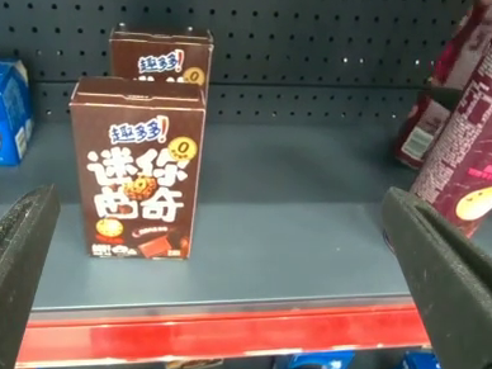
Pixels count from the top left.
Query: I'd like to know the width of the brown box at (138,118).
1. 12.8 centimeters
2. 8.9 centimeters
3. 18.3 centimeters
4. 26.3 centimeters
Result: 2
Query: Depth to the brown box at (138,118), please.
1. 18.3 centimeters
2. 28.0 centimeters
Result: 2
